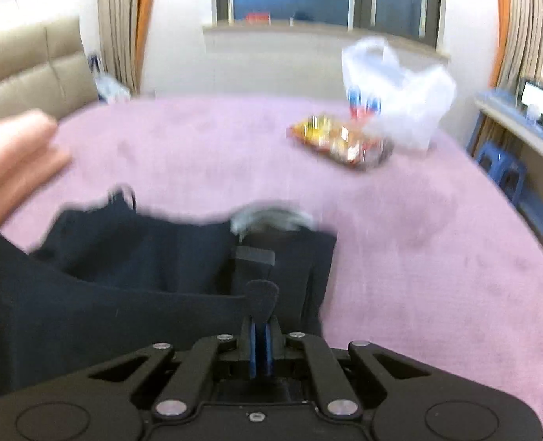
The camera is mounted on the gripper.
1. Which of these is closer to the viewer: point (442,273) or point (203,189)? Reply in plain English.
Point (442,273), by the look of it.
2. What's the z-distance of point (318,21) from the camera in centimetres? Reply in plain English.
154.9 centimetres or so.
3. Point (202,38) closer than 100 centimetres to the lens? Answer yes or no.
no
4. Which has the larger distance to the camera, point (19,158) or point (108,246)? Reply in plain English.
I'd go with point (19,158).
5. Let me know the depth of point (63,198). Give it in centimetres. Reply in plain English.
Somewhere near 53.9 centimetres.
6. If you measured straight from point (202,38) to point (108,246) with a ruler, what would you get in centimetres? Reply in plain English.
It comes to 177.0 centimetres.
